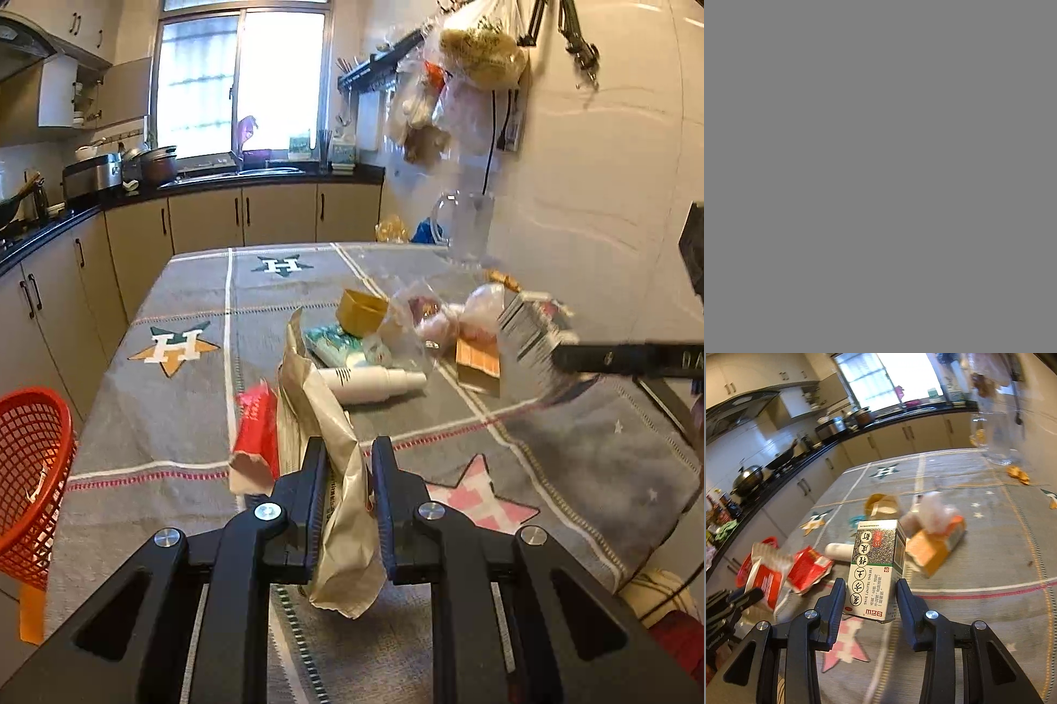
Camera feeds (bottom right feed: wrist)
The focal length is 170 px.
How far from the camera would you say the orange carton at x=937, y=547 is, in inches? 8.3 in.
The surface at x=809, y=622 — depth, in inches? 2.6 in.
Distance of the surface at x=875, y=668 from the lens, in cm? 13.5 cm.
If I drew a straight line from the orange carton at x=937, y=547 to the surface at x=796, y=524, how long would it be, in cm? 111.7 cm.
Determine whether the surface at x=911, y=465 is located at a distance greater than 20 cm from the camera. Yes.
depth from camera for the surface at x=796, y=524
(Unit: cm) 108.8 cm.
